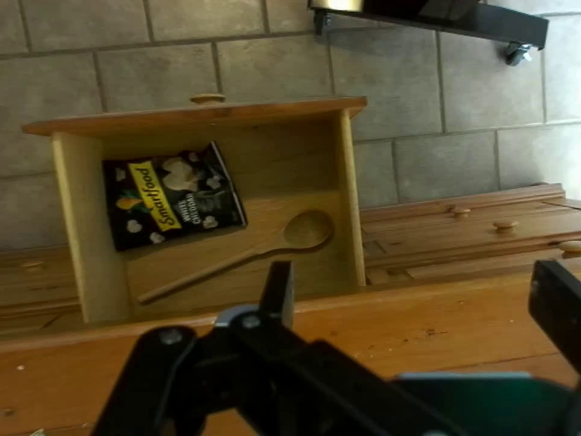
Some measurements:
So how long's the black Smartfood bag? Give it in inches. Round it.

Roughly 6 in

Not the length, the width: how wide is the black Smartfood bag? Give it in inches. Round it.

Roughly 4 in

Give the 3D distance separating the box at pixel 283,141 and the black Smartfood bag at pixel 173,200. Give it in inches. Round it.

Roughly 7 in

